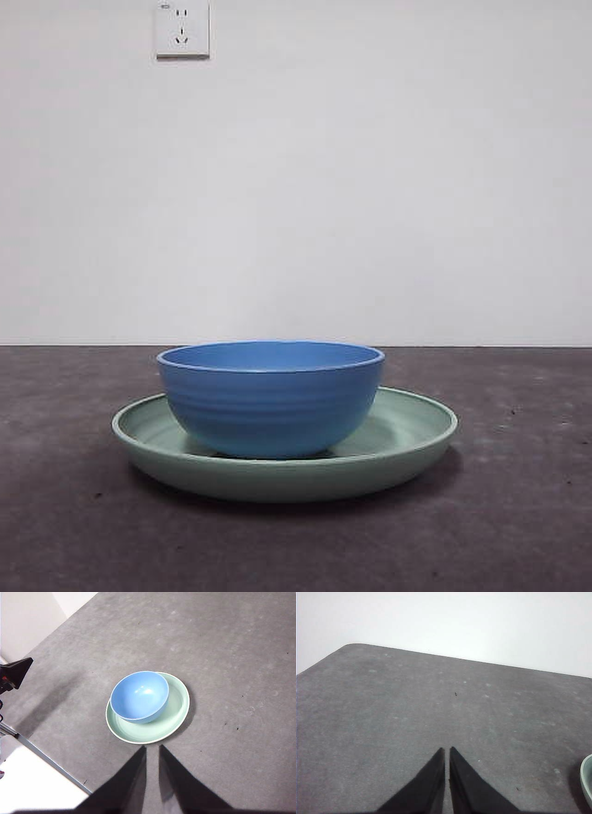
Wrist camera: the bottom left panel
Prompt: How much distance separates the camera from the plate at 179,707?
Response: 47.6 centimeters.

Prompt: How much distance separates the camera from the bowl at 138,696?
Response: 50.7 centimeters.

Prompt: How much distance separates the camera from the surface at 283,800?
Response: 33.3 centimeters.

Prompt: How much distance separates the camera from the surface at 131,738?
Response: 45.8 centimeters.

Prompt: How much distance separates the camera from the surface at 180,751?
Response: 41.9 centimeters.

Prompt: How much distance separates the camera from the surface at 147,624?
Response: 70.3 centimeters.

